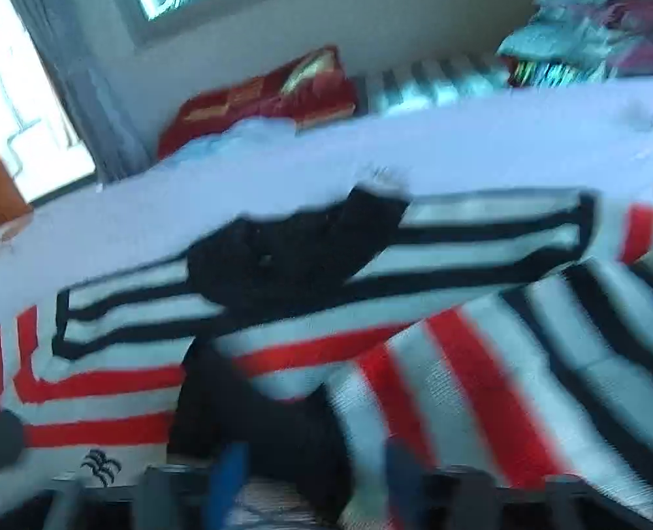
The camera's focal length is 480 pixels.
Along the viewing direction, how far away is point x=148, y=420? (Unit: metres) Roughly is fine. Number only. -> 0.24
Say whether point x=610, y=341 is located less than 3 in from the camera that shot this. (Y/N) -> N
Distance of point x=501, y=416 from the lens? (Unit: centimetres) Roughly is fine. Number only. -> 17
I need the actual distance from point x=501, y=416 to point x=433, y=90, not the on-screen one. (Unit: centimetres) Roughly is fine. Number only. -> 134
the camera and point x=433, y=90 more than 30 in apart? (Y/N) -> Y
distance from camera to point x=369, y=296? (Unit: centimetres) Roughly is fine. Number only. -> 26
